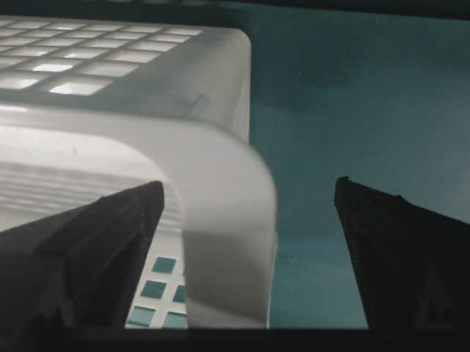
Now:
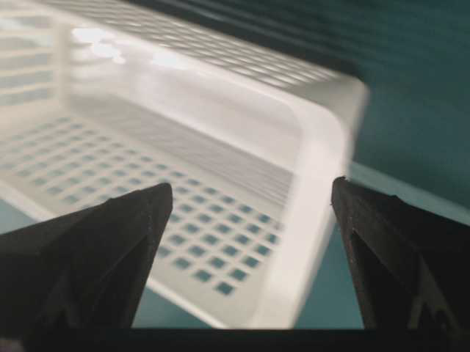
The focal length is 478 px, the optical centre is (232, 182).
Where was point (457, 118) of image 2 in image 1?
[333, 270]
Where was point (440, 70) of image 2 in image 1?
[299, 230]
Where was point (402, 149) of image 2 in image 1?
[286, 305]
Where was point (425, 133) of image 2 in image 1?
[305, 288]
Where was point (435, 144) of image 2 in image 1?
[319, 295]
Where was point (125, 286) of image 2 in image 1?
on the gripper
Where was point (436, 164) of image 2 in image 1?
[326, 312]
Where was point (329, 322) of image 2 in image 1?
out of view
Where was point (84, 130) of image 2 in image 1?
out of view
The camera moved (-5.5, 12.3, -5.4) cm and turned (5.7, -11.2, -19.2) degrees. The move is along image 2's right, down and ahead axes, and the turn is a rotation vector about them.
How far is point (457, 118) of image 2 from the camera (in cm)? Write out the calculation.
In image 1: (333, 270)
Lens distortion: small
Without the rotation = (333, 270) rotated by (-5.7, 11.2, 19.2) degrees = (392, 374)
Disparity in y = 374 − 118 = 256 px
Pixels from centre = 374 − 182 = 192 px
Depth = (focal length × move down − pixels from centre × move ahead) / disparity = (478 × 12.3 − 192 × (-5.4)) / 256 = (5879.4 − (-1036.8)) / 256 = 6916.2 / 256 = 27.0 cm
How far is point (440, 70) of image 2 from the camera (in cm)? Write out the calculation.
In image 1: (299, 230)
Lens distortion: small
Without the rotation = (299, 230) rotated by (-5.7, 11.2, 19.2) degrees = (369, 318)
Disparity in y = 318 − 70 = 248 px
Pixels from centre = 318 − 182 = 136 px
Depth = (focal length × move down − pixels from centre × move ahead) / disparity = (478 × 12.3 − 136 × (-5.4)) / 248 = (5879.4 − (-734.4)) / 248 = 6613.8 / 248 = 26.7 cm
